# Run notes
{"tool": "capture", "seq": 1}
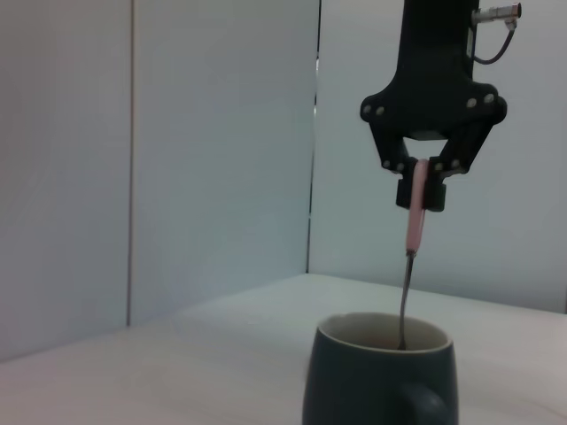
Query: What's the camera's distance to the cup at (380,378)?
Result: roughly 28.4 cm
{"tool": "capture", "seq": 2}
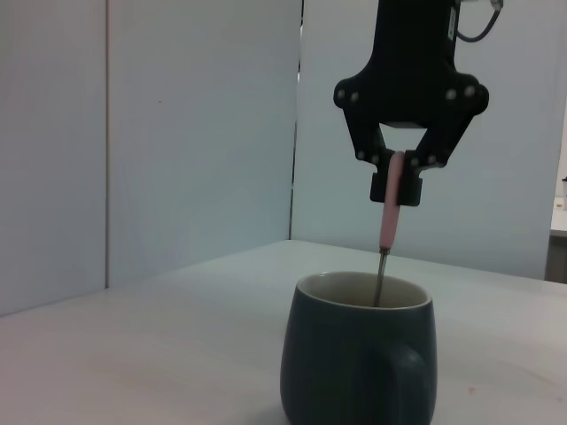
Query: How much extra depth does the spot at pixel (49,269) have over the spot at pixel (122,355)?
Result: roughly 10.9 cm
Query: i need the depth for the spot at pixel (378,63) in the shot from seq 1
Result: roughly 87.7 cm
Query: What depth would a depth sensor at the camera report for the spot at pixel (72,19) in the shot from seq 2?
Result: roughly 52.8 cm
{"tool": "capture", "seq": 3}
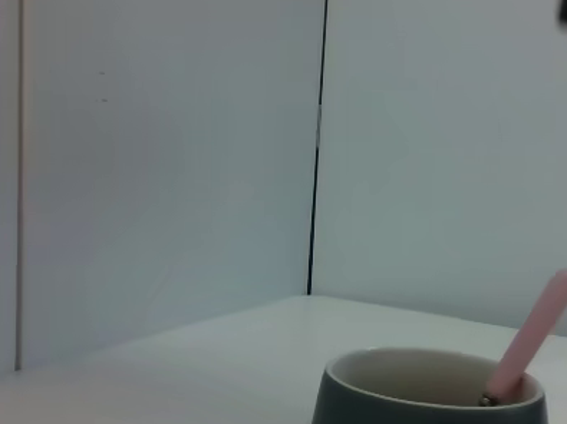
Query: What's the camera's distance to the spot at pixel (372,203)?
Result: roughly 92.2 cm
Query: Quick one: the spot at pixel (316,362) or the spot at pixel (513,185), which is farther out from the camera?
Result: the spot at pixel (513,185)
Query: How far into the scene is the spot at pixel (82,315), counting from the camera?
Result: roughly 66.2 cm
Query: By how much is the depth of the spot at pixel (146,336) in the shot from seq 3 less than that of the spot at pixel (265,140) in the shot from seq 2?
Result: 12.1 cm
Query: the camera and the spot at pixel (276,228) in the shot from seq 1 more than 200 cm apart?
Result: no
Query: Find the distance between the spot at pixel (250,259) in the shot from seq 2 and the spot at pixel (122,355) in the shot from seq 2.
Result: roughly 36.7 cm
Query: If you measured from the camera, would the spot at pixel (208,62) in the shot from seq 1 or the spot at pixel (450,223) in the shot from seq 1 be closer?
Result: the spot at pixel (208,62) in the shot from seq 1
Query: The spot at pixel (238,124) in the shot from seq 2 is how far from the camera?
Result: roughly 78.4 cm
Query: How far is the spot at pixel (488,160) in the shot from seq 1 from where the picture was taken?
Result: roughly 81.2 cm
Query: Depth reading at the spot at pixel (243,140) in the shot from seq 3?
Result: roughly 82.0 cm
